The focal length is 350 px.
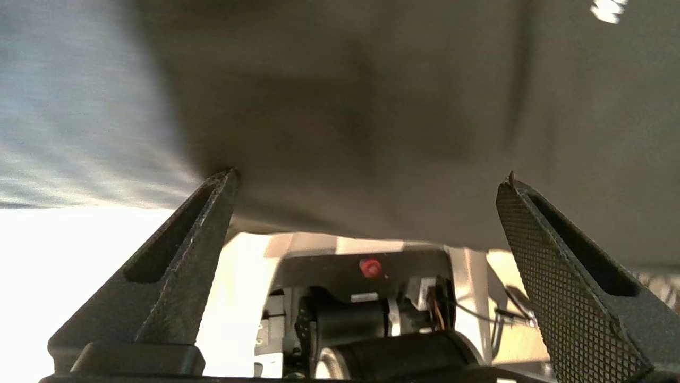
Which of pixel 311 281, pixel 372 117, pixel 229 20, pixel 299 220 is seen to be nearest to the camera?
pixel 229 20

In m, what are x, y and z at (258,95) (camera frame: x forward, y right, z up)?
(0.108, -0.025, 0.031)

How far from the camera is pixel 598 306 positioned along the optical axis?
7.3 cm

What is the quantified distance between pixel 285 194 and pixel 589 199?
14.3cm

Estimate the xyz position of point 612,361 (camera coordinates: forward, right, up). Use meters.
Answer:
(0.070, 0.056, -0.034)

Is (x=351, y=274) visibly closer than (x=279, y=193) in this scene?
No

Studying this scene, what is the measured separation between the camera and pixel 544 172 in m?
0.15

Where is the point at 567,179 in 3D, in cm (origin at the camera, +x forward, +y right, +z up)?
(15.4, 10.2, 0.8)

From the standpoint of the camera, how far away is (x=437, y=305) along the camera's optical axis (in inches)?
24.20

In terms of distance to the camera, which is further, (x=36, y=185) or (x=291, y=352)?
(x=291, y=352)

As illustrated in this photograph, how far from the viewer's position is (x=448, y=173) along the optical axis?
14.8 centimetres

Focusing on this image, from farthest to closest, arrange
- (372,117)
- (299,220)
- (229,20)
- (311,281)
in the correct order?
(311,281) → (299,220) → (372,117) → (229,20)

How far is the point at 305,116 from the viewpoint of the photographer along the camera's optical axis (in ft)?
0.38

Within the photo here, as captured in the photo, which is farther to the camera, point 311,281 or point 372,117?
point 311,281

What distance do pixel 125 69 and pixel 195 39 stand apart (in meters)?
0.02

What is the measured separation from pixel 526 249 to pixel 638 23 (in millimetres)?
80

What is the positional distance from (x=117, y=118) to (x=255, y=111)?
0.135 feet

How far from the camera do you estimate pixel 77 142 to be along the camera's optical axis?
108 mm

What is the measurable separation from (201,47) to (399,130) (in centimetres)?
6.9

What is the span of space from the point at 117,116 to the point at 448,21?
0.338 ft

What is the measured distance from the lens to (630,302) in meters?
0.07

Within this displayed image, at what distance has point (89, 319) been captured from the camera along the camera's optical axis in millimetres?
67

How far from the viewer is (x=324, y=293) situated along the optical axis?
1.703 feet
